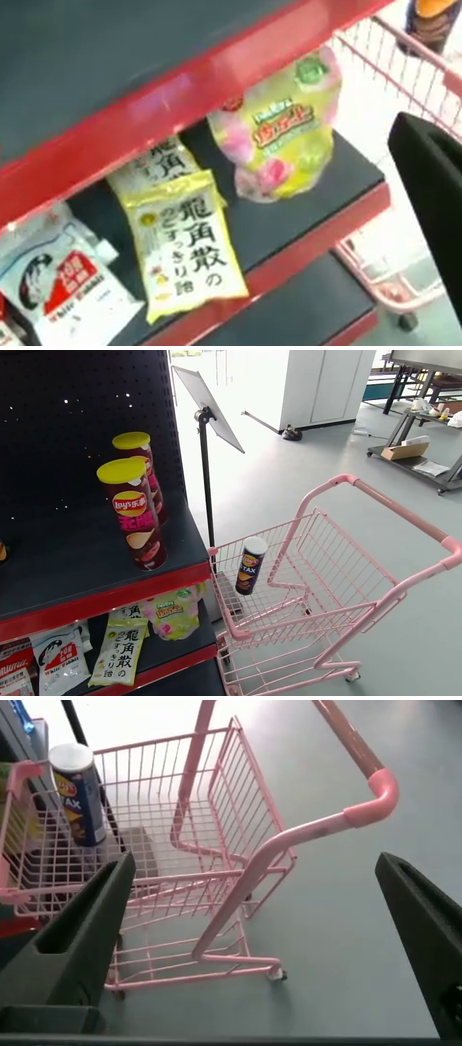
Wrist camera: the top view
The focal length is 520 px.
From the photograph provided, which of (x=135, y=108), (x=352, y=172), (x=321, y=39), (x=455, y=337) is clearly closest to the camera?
(x=135, y=108)

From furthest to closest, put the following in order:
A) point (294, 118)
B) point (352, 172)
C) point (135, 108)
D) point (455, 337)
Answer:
point (455, 337) > point (352, 172) > point (294, 118) > point (135, 108)

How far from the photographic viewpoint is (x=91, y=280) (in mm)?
655

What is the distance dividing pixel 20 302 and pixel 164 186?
24.9 cm

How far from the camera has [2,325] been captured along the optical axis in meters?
0.620

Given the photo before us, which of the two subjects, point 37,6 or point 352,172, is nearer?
point 37,6

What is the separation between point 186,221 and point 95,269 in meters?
0.136

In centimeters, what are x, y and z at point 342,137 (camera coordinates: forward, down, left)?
(79.2, -5.2, -15.8)

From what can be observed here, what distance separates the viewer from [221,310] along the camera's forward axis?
26.90 inches

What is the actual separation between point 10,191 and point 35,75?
8.7 cm

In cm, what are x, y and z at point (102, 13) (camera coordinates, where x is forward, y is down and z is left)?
(36.9, -11.7, 9.5)

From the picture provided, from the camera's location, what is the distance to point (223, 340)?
1030 mm

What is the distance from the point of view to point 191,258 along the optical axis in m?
0.678

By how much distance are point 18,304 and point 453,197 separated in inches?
25.06

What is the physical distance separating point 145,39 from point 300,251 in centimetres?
45.4

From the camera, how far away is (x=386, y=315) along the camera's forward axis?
115.1cm

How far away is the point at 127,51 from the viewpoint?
341mm

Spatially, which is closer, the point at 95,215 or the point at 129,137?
the point at 129,137

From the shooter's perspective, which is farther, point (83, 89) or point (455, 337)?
point (455, 337)

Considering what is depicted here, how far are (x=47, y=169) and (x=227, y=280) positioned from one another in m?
0.391

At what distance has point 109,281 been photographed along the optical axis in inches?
25.99

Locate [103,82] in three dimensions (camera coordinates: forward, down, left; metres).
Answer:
(0.328, -0.059, 0.083)

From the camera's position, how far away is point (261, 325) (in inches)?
41.04
